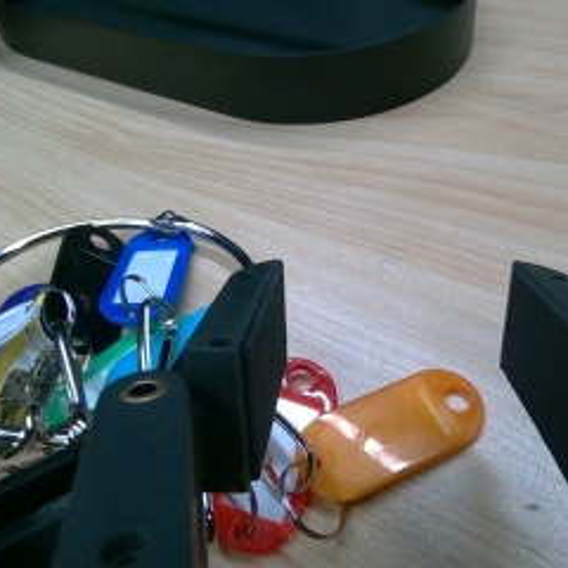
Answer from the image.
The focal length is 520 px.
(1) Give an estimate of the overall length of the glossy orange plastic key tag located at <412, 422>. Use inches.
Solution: 1.7 inches
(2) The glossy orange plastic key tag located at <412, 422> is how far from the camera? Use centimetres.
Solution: 12.3 centimetres
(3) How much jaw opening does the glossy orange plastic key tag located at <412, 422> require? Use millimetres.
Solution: 21 millimetres
